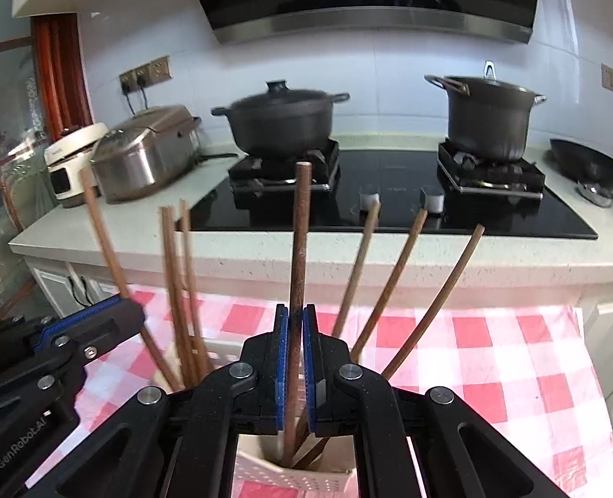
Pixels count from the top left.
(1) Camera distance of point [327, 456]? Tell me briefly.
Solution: The camera is separated from point [327, 456] by 6 inches.
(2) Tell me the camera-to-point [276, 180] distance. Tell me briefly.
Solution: From the viewpoint of this photo, point [276, 180] is 23 inches away.
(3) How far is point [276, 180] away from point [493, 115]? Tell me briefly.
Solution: The straight-line distance between point [276, 180] and point [493, 115] is 18 inches.
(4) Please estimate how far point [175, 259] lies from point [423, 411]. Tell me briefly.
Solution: A straight line from point [175, 259] to point [423, 411] would be 7 inches long.
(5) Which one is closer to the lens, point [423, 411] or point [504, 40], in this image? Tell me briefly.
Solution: Point [423, 411] and point [504, 40] differ in depth, and the closer of them is point [423, 411].
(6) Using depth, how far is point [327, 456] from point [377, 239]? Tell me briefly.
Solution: Taking depth into account, point [327, 456] and point [377, 239] are 12 inches apart.
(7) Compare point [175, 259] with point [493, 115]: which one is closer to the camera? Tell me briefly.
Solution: Comparing point [175, 259] and point [493, 115], the smaller distance from the camera belongs to point [175, 259].
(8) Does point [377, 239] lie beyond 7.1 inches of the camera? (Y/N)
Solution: Y
